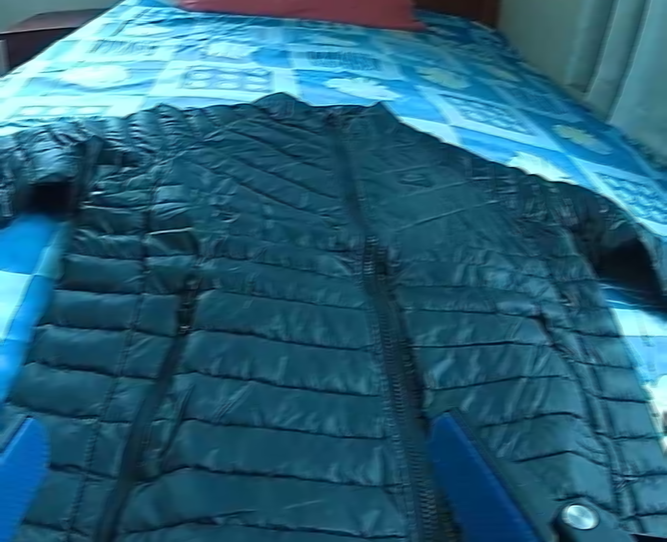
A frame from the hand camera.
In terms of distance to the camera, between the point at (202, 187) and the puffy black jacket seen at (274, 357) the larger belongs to the point at (202, 187).
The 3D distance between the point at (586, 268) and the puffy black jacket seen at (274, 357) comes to 14.4 in.
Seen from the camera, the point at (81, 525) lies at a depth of 7.2 in.
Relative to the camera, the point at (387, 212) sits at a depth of 19.0 in.
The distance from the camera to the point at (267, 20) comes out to 49.1 in.
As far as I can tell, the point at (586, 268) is 18.5 in from the camera.
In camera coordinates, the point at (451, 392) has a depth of 12.3 in.
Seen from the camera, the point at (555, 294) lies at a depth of 17.2 in.
